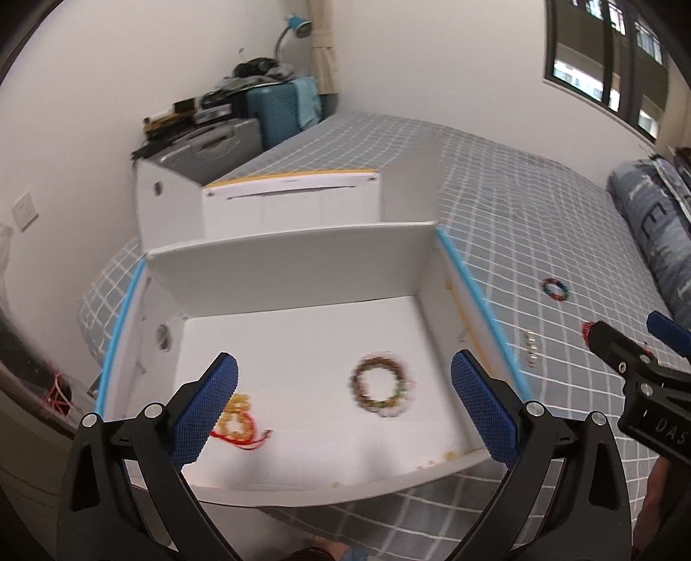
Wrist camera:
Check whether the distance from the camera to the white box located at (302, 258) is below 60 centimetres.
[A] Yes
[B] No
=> [A]
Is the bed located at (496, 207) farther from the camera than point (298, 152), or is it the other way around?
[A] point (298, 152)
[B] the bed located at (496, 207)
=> [A]
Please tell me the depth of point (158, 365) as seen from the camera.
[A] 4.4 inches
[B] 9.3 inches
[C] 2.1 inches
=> [B]
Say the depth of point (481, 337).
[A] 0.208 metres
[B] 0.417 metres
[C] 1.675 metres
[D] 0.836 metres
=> [A]
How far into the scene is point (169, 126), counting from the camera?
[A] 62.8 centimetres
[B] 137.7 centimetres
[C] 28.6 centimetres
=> [A]
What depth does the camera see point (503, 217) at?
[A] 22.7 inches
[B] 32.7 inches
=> [A]
